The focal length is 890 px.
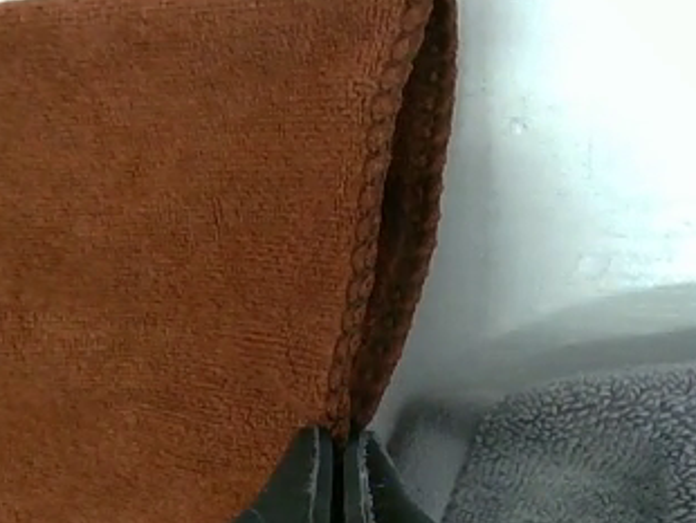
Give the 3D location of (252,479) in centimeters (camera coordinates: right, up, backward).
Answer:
(-1.9, -4.3, -17.0)

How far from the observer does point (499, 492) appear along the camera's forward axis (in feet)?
0.54

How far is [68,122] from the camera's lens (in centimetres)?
16.5

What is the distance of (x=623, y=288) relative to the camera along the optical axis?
0.16 metres

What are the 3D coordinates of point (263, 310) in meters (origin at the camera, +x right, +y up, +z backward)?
(-0.015, -0.009, -0.163)

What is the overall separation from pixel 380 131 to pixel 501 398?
0.06m

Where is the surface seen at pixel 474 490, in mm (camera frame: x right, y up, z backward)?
(24, -44, -167)

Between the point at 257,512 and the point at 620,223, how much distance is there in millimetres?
88

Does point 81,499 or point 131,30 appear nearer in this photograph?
point 131,30

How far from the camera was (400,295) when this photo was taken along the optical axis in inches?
6.14

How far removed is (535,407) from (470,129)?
1.95 inches

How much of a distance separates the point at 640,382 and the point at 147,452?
0.10 meters

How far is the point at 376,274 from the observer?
156mm

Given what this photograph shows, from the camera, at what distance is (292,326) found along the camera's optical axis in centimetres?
15.9

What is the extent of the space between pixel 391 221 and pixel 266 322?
30 millimetres

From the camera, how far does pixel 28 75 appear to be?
0.16 metres

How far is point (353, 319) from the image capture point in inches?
5.97

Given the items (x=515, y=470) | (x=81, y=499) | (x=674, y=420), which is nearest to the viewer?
(x=674, y=420)

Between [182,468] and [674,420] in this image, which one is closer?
[674,420]

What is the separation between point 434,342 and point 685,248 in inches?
1.92

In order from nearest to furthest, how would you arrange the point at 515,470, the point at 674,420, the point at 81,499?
the point at 674,420 → the point at 515,470 → the point at 81,499

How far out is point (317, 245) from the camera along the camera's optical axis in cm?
15.6
